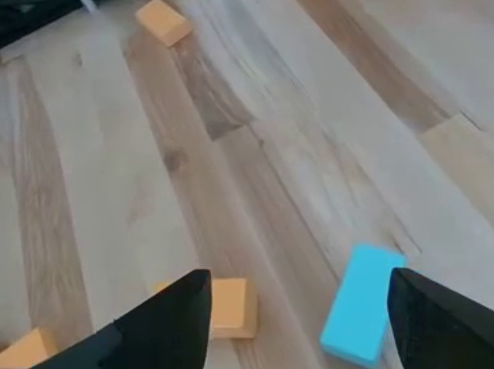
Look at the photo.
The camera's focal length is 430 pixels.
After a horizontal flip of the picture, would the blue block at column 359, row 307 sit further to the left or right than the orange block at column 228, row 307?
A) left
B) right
A
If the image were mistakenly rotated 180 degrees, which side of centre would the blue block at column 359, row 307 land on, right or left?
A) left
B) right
A
